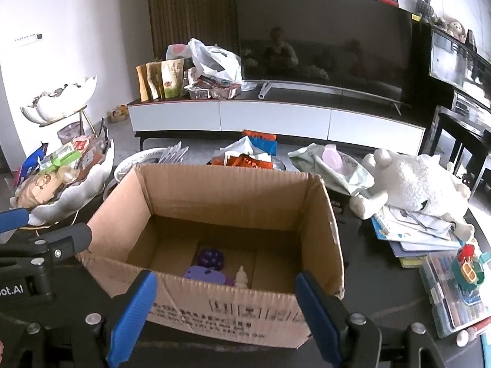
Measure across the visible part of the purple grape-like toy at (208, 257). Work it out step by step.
Actual size ~ 4.0 cm
Opposite edges: (196, 254), (224, 261)
Size in pixels = sqrt((224 - 196)**2 + (261 - 254)**2) = 29 px
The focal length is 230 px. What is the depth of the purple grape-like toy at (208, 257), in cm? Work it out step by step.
Distance from the camera = focal length * actual size / size in pixels = 230 * 4.0 / 29 = 31.7 cm
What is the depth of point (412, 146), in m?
1.008
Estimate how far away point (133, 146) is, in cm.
174.7
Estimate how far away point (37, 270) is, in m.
0.074
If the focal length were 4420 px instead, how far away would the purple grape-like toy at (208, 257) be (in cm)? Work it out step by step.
Distance from the camera = focal length * actual size / size in pixels = 4420 * 4.0 / 29 = 609.7 cm
